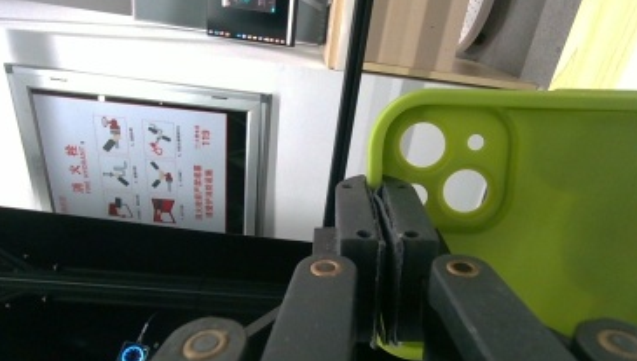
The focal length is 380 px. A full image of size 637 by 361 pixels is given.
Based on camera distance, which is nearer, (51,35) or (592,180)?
(592,180)

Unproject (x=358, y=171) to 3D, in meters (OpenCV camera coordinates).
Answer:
(0.149, -0.032, 1.384)

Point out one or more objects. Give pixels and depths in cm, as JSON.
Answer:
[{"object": "lime-green phone case", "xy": [575, 231], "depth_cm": 9.1}]

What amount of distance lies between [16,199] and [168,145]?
60.7cm

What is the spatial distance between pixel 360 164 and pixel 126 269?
86.1cm

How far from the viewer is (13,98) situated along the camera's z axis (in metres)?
1.237

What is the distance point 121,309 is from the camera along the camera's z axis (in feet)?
3.929

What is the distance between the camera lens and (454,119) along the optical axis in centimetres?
8.9

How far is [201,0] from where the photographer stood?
1.708 metres

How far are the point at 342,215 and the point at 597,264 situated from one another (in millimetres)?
68

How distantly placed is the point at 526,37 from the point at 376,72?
679 mm

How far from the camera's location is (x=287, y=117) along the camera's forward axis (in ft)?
4.227

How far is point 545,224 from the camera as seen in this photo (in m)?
0.092

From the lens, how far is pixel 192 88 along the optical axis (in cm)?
123.0

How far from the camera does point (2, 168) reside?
1.331 meters

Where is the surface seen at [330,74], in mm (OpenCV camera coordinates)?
(42, -347, 1232)

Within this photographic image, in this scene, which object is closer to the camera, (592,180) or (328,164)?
(592,180)

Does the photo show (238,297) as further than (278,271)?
No
